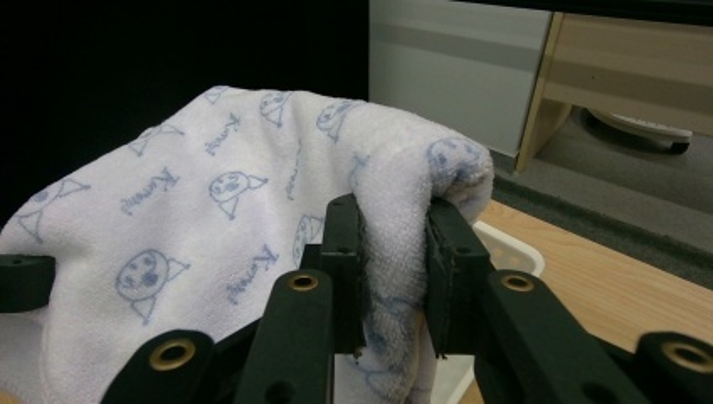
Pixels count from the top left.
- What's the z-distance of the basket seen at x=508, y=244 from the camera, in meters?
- 0.300m
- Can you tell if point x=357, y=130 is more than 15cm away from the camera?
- No
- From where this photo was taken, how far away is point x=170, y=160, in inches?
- 6.7in
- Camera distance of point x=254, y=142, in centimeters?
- 17.3cm
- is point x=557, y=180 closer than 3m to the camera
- Yes
